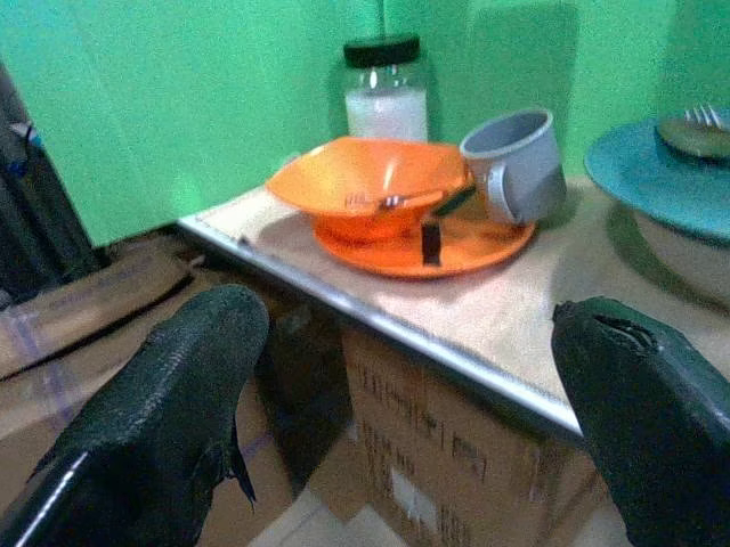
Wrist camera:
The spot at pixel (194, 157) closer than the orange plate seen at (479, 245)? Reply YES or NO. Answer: NO
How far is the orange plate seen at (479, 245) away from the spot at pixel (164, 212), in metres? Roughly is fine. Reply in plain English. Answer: Measured point to point, the orange plate seen at (479, 245) and the spot at pixel (164, 212) are 0.34 m apart.
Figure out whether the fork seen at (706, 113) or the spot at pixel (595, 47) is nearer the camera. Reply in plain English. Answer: For the spot at pixel (595, 47) versus the fork seen at (706, 113), closer to the camera is the fork seen at (706, 113).
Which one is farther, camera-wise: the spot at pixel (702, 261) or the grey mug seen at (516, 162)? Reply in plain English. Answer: Of the spot at pixel (702, 261) and the grey mug seen at (516, 162), the one sitting further away is the grey mug seen at (516, 162).
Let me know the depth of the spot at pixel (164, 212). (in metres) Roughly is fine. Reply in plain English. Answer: The distance from the camera to the spot at pixel (164, 212) is 0.50 m.
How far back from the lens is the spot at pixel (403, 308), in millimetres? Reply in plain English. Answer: Looking through the camera, the spot at pixel (403, 308) is about 334 mm away.
